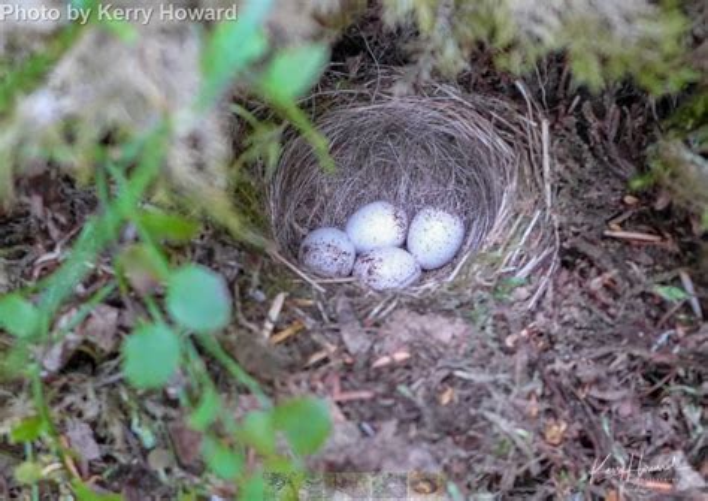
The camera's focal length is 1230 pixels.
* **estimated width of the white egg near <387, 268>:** 1.1 centimeters
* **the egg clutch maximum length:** 4.6 centimeters
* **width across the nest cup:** 7.3 centimeters
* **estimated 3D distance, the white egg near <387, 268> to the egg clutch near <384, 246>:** 1.5 centimeters
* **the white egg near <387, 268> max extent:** 1.7 centimeters
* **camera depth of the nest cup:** 35.8 centimeters
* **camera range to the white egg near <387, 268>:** 33.3 centimeters
